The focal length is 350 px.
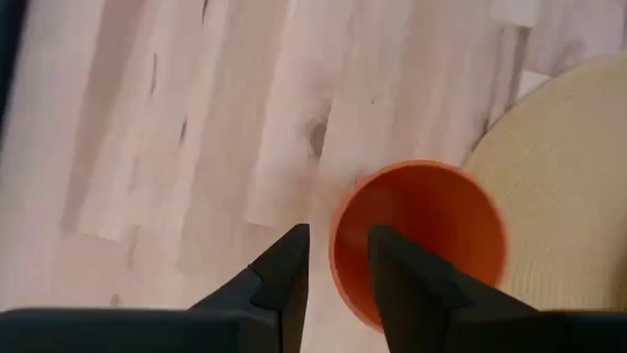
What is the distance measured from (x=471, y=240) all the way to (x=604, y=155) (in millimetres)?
168

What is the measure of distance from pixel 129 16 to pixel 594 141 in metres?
0.352

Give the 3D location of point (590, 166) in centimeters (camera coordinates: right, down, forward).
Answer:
(20.5, -0.7, 25.7)

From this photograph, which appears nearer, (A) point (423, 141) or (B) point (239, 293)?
(B) point (239, 293)

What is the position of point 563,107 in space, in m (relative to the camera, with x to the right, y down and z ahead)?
(0.183, -0.051, 0.257)

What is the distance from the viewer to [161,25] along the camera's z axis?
0.250m

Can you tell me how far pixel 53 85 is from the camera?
0.247m

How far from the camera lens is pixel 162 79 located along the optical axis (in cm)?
25.0

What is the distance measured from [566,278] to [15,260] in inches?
15.90

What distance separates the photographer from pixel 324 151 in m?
0.253

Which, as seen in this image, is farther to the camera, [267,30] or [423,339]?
[267,30]

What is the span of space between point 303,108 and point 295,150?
0.031 m

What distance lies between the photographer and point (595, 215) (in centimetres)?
25.7

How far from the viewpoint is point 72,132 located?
0.812 feet

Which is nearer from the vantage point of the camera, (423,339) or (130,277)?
(423,339)

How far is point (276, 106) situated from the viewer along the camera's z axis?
0.827 feet

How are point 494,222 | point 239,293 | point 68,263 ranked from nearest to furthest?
1. point 239,293
2. point 494,222
3. point 68,263

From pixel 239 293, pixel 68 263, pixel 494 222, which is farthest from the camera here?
pixel 68 263

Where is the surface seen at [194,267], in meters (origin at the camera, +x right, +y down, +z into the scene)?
(-0.087, 0.066, 0.250)

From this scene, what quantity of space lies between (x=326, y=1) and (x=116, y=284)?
0.256 metres

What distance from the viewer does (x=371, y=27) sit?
254mm

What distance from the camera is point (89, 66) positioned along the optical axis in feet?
0.813

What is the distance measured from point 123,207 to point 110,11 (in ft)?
0.465
